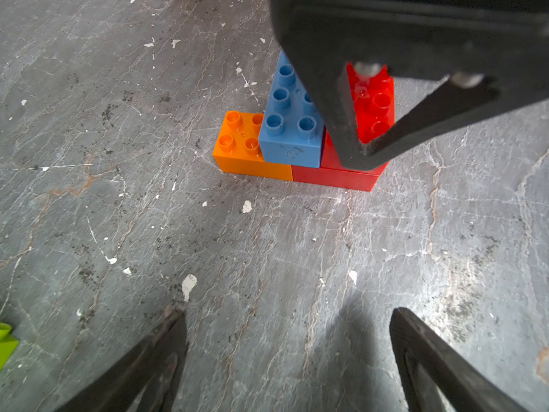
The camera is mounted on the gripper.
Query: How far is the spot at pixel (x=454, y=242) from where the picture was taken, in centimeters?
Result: approximately 12.1cm
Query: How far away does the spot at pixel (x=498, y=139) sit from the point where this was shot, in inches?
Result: approximately 5.4in
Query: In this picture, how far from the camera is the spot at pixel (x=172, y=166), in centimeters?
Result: approximately 16.5cm
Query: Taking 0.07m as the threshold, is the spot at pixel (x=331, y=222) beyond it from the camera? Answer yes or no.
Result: yes
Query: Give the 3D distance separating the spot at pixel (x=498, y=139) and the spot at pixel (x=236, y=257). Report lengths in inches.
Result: approximately 7.1in
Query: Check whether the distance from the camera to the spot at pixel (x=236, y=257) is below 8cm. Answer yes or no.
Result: no
